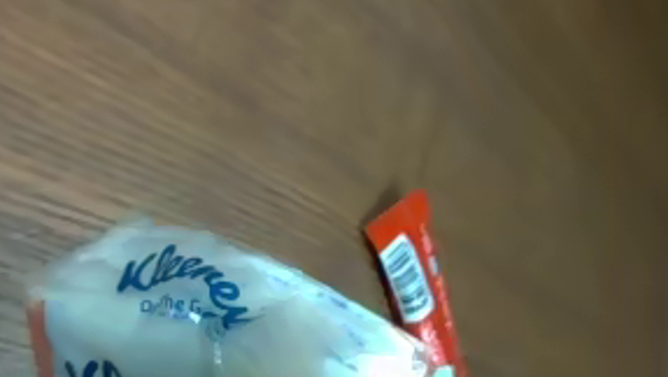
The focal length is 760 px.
Operator: What's the length of the vector from the spot at (566, 343) to the spot at (8, 133)? Measure in m. Digits only.
Robot: 0.369
Operator: In three-dimensional space, how far apart are the spot at (105, 68) and the spot at (599, 24)? Measure in m. Digits only.
Robot: 0.400
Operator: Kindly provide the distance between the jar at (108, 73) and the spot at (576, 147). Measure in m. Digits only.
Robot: Not in frame
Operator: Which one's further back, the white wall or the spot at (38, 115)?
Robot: White wall not found
Operator: Estimate the distance between the camera and the red stick packet. Measure in m. Digits only.
Robot: 0.281
